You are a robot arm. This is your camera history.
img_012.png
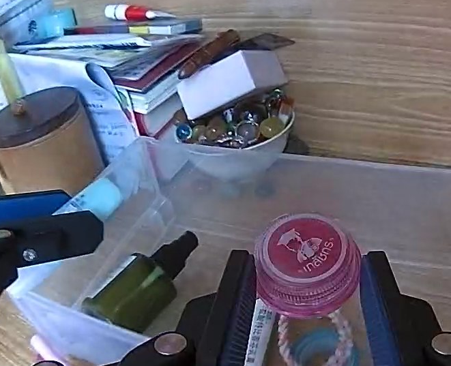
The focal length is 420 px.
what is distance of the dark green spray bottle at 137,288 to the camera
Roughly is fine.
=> It's 25 cm away.
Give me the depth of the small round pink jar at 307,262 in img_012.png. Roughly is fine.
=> Looks like 12 cm.
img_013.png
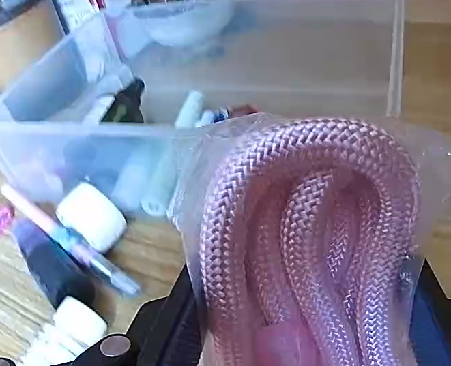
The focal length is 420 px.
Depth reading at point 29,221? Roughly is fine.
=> It's 26 cm away.
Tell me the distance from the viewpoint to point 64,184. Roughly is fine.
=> Roughly 26 cm.
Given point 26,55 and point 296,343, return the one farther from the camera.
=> The farther one is point 26,55.
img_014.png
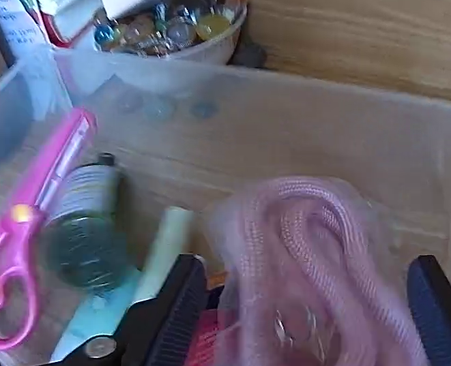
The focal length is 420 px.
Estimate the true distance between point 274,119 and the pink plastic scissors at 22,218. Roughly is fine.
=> 13 cm or so.
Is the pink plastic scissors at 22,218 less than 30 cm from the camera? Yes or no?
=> Yes
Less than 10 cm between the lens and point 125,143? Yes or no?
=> No
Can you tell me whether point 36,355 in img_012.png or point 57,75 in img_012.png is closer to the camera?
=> Point 36,355 in img_012.png sits closer.
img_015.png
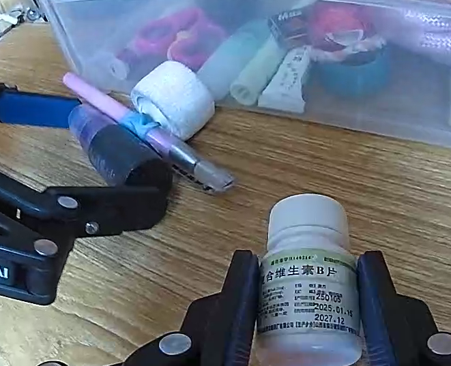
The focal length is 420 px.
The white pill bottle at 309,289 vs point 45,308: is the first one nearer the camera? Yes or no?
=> Yes
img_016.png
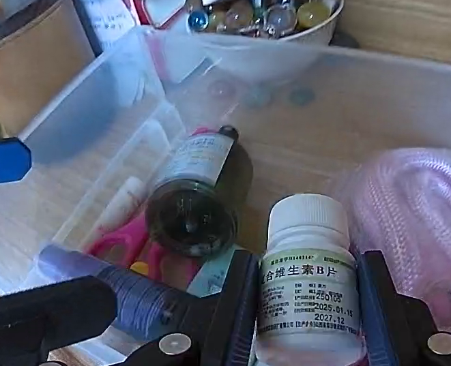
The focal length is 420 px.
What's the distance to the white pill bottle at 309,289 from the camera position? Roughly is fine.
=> 11 cm or so.
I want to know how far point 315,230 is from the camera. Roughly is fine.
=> About 12 cm from the camera.
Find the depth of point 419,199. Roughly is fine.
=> Point 419,199 sits about 16 cm away.
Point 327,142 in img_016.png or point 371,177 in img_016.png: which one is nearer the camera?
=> Point 371,177 in img_016.png, I think.
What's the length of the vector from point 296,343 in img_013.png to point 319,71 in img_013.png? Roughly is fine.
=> About 24 cm apart.
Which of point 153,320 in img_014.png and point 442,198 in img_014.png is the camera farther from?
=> Point 442,198 in img_014.png is further away.
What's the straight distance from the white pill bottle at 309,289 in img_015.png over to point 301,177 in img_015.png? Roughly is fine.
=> Approximately 9 cm.
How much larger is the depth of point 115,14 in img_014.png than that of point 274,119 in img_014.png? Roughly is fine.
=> Around 6 cm, I think.
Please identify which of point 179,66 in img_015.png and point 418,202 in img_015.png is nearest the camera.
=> Point 418,202 in img_015.png, by the look of it.
